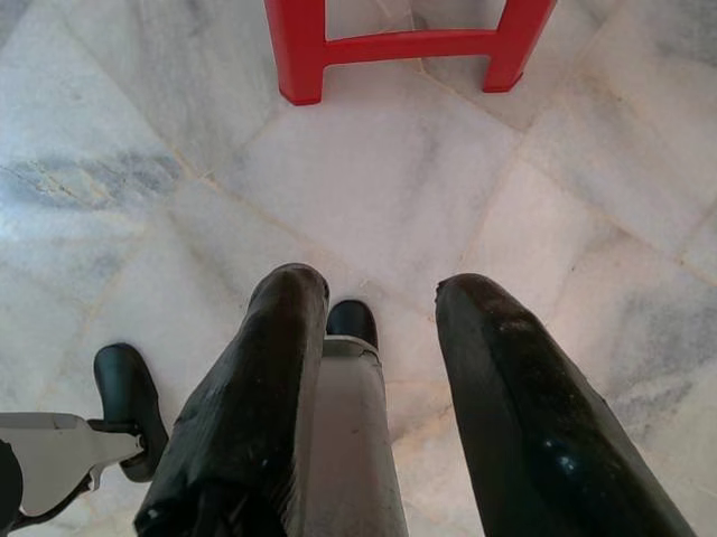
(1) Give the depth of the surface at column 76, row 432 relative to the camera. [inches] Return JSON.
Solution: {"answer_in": 17.4}
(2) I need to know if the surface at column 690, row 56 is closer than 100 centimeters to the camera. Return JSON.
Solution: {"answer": true}
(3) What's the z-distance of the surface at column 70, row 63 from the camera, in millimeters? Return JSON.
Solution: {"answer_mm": 665}
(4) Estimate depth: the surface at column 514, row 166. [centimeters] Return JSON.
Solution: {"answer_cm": 64.6}
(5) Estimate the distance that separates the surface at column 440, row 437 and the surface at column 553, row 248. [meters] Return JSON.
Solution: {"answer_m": 0.316}
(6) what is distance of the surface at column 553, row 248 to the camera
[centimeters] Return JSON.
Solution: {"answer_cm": 64.4}
